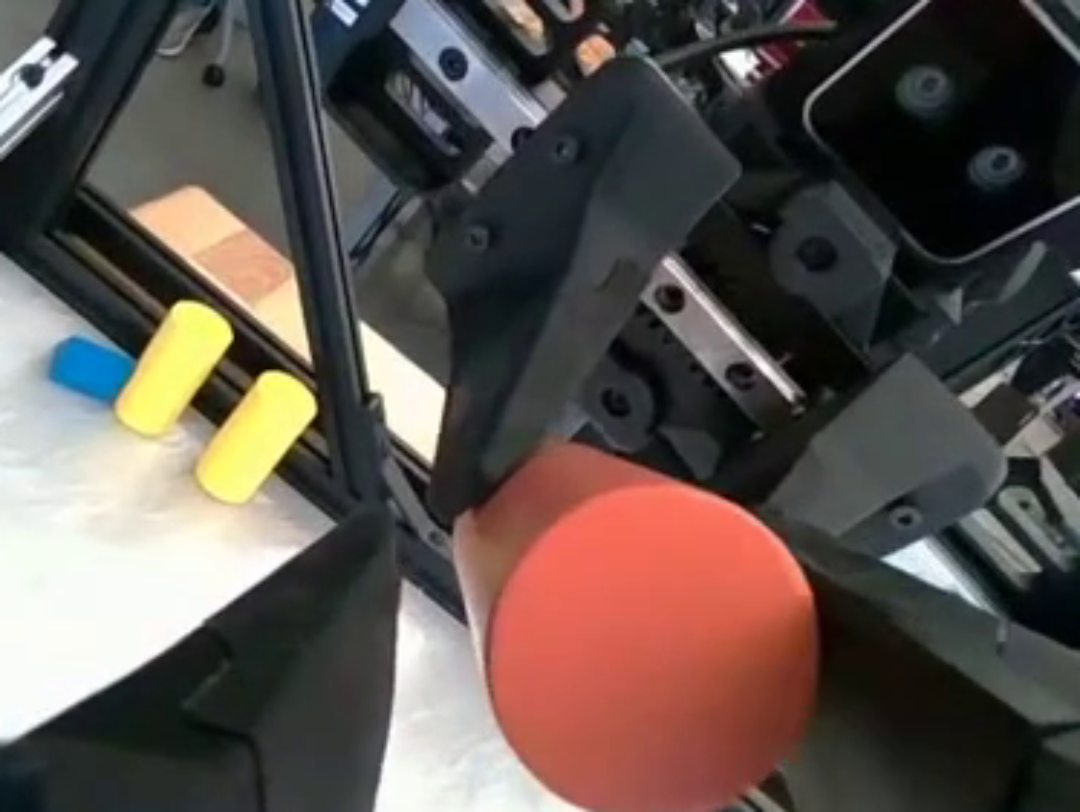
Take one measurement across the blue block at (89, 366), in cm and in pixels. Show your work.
True size ~ 3.4 cm
Edge pixels: (54, 352), (126, 382)
Size in the image = sqrt((126 - 54)**2 + (382 - 352)**2) = 78 px
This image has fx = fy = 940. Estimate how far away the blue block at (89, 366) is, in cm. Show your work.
Depth = focal length * true size / size in the image = 940 * 3.4 / 78 = 41.0 cm
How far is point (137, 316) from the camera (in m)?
0.47
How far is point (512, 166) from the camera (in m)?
0.17
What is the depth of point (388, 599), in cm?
9.2
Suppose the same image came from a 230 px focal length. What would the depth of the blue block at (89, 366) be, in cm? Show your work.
Depth = focal length * true size / size in the image = 230 * 3.4 / 78 = 10.0 cm
